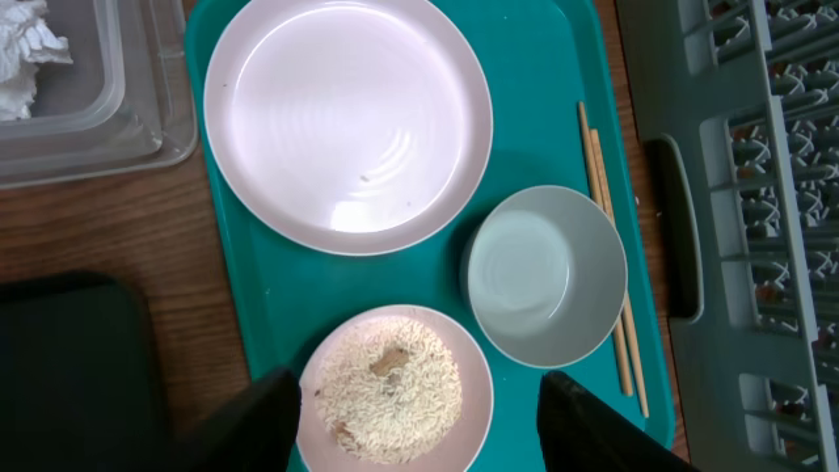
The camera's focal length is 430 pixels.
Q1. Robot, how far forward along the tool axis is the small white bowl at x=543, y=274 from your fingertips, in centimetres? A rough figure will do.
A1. ~21 centimetres

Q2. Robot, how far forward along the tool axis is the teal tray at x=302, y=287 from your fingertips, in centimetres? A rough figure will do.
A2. ~17 centimetres

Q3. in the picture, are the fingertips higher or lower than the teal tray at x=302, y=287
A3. Lower

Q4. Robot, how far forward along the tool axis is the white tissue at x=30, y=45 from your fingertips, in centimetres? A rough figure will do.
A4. ~17 centimetres

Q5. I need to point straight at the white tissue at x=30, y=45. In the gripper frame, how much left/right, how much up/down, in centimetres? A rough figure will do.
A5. 20 centimetres left, 7 centimetres up

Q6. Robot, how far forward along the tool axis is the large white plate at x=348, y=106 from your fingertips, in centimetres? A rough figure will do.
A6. ~23 centimetres

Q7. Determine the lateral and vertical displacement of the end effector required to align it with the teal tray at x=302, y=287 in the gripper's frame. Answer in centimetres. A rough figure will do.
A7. 8 centimetres left, 8 centimetres down

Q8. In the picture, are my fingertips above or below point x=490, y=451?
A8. Above

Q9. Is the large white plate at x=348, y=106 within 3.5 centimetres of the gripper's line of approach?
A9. No

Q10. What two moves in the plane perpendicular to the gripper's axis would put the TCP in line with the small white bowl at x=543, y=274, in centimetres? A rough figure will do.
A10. 9 centimetres right, 10 centimetres down

